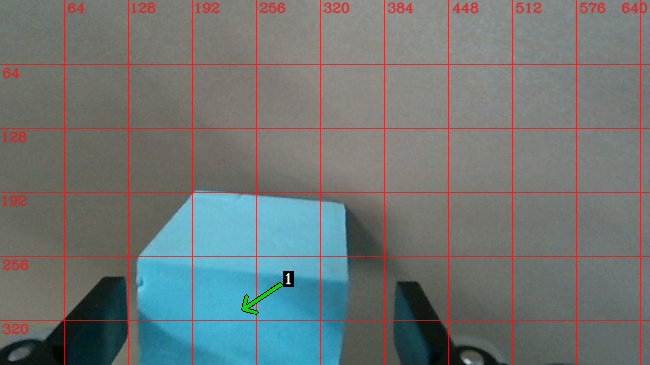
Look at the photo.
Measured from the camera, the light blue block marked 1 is 13cm away.
